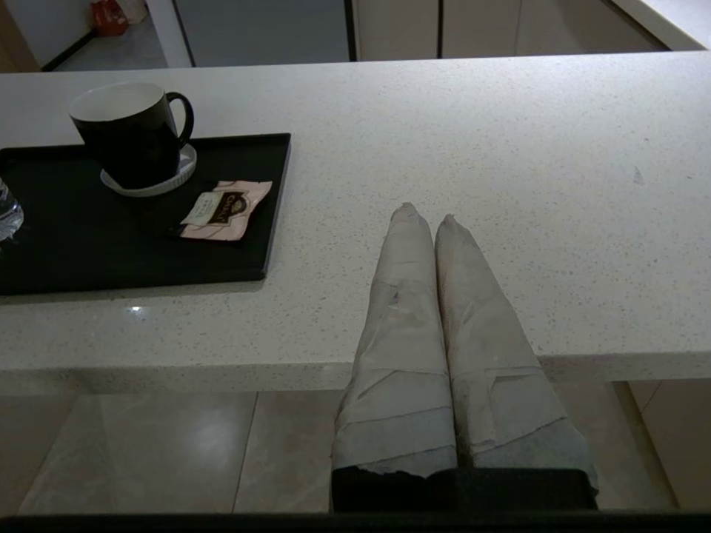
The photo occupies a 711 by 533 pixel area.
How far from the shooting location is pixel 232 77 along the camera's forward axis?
75.1 centimetres

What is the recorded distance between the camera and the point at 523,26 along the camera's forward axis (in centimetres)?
178.2

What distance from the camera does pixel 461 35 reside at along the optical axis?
1809 mm

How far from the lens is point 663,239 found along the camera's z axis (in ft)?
1.40

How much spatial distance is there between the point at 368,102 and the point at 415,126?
0.09 m

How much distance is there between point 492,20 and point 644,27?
92.9 centimetres

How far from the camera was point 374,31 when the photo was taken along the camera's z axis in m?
1.81

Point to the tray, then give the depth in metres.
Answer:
(138, 251), 0.469 metres

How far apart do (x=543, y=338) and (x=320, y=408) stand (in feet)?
3.28

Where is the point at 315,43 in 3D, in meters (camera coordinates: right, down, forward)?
(-0.140, -0.807, 1.738)

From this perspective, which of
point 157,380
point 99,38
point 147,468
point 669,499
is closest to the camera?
point 157,380

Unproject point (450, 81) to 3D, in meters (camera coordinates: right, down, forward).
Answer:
(0.140, -0.268, 0.683)

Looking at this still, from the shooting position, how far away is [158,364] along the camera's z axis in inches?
14.86

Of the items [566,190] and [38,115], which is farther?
[38,115]

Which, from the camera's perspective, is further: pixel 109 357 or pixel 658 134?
pixel 658 134

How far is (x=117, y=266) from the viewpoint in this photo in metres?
0.46

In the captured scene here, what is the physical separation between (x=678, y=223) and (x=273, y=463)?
1.05 meters

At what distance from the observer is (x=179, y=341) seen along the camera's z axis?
39.3cm
